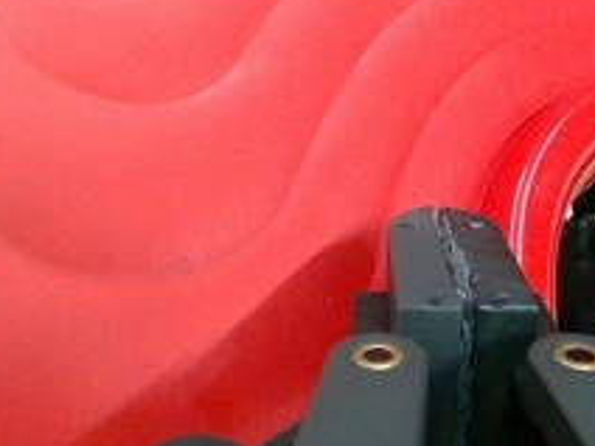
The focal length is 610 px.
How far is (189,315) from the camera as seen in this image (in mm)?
118

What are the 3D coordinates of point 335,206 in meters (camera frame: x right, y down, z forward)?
(0.008, -0.003, 0.127)

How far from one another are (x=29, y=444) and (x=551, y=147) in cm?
11.3

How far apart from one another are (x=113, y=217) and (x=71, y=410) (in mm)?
35

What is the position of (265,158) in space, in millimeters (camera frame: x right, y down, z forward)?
(-6, -13, 125)

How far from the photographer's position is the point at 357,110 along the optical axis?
0.13 metres

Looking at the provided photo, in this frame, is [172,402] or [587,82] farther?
[587,82]

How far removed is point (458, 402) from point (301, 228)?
0.176 feet

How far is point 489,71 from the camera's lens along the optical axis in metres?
0.14

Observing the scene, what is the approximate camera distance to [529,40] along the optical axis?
0.14 meters

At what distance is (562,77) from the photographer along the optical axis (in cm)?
13.9

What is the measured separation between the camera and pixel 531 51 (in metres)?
0.14

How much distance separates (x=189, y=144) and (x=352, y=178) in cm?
3.3

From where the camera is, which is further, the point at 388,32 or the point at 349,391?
the point at 388,32

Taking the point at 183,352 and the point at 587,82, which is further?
the point at 587,82

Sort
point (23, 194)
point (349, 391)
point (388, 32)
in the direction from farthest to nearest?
point (388, 32), point (23, 194), point (349, 391)

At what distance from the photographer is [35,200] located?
112mm

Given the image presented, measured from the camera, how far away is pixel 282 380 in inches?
4.87

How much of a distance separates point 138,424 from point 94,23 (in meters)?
0.07

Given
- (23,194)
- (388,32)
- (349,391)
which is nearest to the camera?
(349,391)

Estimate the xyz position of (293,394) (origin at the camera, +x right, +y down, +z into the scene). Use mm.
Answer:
(-1, 35, 125)

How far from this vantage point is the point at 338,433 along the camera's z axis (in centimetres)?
6.0
